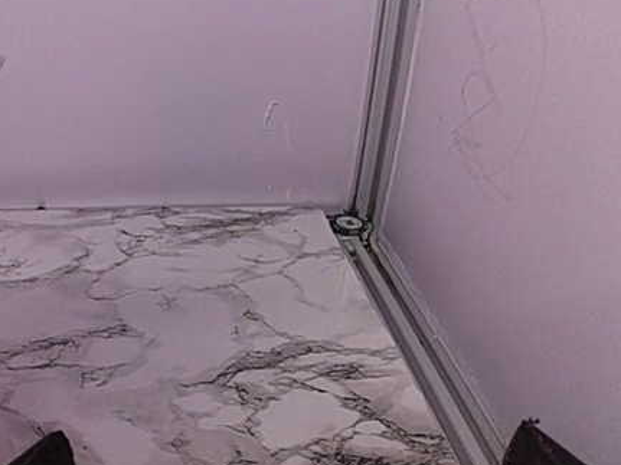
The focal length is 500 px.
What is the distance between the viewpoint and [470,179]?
0.368m

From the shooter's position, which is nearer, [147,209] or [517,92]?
[517,92]

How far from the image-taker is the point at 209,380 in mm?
281

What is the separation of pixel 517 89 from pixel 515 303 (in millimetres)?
142

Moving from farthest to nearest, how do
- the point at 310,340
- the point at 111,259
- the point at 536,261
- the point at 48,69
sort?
the point at 48,69, the point at 111,259, the point at 310,340, the point at 536,261

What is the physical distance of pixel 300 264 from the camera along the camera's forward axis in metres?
0.405

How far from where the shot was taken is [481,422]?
0.318 metres

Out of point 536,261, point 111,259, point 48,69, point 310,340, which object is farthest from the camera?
point 48,69

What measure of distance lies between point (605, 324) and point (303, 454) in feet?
0.575

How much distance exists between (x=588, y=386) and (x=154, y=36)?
1.433 ft

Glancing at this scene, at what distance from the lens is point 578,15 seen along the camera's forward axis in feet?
0.782

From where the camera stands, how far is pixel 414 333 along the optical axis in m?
0.399

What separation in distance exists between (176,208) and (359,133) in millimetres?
202

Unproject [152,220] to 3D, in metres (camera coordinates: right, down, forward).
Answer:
(-0.144, -0.010, 0.438)

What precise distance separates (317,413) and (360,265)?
0.202 metres

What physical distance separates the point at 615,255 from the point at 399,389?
14.9 centimetres

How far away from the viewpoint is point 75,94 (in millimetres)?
422

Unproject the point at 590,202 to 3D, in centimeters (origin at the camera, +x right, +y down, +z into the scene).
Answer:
(15.5, -1.6, 24.6)

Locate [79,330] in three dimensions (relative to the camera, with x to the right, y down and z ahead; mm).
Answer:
(-151, 66, 300)

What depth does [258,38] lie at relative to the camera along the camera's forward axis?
1.444ft

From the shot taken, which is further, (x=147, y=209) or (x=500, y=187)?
(x=147, y=209)

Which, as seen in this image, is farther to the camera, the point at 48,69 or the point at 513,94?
the point at 48,69

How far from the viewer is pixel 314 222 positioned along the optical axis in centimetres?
47.1
